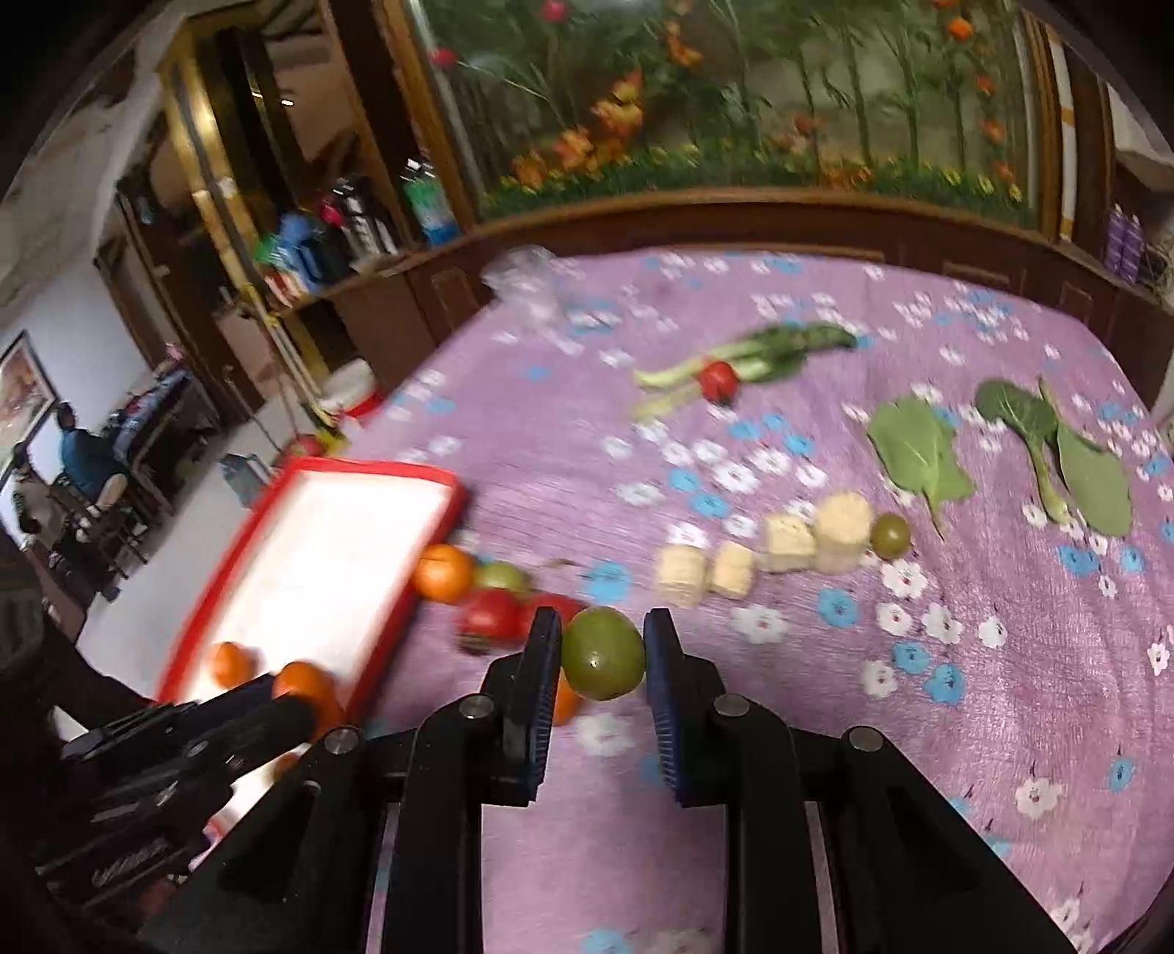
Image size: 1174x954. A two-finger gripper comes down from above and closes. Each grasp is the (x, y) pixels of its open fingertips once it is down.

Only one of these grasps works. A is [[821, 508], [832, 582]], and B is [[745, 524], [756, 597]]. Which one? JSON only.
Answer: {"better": "A", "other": "blocked"}

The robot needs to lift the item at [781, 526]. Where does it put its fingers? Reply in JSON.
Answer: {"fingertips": [[801, 510], [826, 589]]}

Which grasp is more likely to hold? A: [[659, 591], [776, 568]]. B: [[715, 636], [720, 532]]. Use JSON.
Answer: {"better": "B", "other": "blocked"}

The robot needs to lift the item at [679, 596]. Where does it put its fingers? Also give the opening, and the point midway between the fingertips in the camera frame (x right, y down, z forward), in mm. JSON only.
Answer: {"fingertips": [[703, 621], [708, 542]], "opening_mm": 48, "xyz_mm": [55, 38, 227]}

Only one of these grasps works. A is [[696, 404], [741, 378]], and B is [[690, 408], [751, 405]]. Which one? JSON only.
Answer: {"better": "A", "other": "misses"}

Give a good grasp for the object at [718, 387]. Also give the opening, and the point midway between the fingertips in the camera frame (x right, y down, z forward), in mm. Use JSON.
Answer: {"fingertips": [[690, 392], [747, 387]], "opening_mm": 45, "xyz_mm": [91, -88, 329]}

